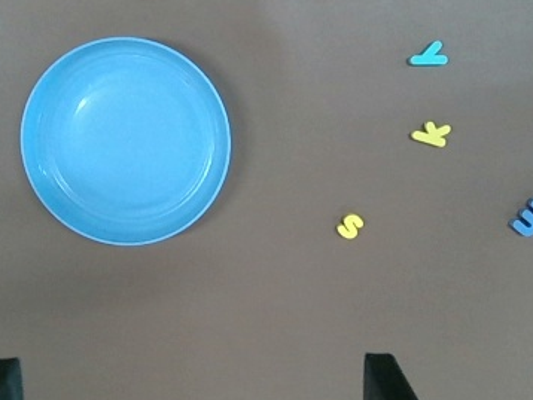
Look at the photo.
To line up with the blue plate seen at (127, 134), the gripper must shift left.
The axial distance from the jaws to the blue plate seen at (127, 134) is 16 in.
